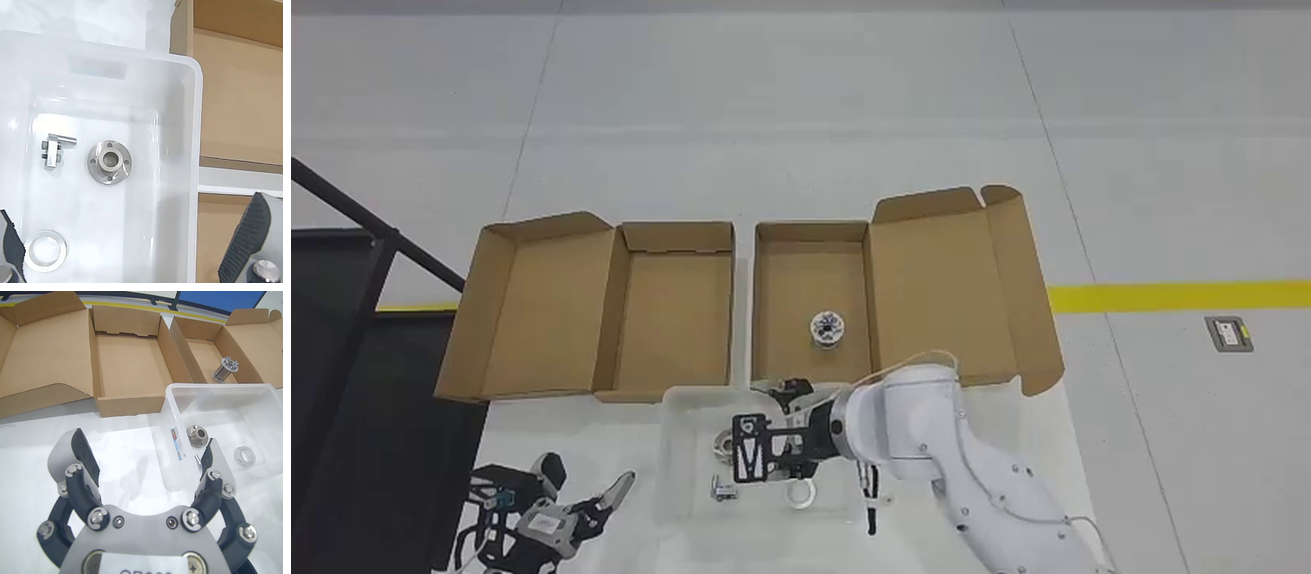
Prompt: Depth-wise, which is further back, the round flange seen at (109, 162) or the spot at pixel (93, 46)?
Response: the round flange seen at (109, 162)

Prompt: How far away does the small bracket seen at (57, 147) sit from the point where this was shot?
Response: 0.291 meters

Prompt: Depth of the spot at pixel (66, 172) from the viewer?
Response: 0.297 meters

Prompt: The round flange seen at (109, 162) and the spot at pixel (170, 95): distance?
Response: 0.113 meters

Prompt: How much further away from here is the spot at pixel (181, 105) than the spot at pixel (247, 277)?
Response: 0.195 meters

